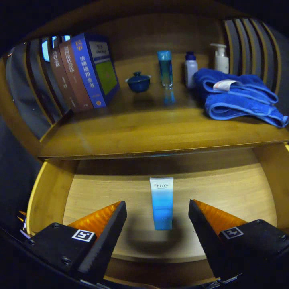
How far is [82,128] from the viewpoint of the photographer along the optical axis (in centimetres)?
26.0

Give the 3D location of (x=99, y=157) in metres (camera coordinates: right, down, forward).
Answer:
(-0.067, 0.022, 0.187)

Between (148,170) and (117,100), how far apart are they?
0.761 ft

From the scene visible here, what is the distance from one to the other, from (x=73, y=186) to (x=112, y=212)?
0.762 ft

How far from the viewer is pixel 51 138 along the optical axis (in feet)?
0.85

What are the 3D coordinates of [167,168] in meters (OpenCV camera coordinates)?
(0.051, 0.060, 0.279)

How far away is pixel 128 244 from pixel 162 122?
0.26 meters

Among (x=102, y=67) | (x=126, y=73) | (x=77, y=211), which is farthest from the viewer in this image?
(x=126, y=73)

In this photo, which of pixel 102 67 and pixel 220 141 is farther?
pixel 102 67

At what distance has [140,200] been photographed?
23.6 centimetres

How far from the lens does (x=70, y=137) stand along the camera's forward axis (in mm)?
242

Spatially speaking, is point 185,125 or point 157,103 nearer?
point 185,125

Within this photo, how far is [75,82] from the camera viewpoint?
266 mm

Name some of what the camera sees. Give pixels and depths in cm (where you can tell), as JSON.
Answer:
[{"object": "small blue lidded ceramic cup", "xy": [138, 82], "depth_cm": 31.5}, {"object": "pale wooden drawer", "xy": [51, 193], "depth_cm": 21.0}, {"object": "dark blue cap", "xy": [190, 55], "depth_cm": 26.1}, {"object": "white pump bottle", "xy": [220, 58]}, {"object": "folded blue terry towel", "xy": [238, 102], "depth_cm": 16.2}, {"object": "tall clear blue bottle", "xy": [165, 68]}]

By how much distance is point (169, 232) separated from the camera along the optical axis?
6.87 inches

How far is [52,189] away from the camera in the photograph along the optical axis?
0.708 ft

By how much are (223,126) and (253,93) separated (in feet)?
0.32

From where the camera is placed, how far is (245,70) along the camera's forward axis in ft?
0.75
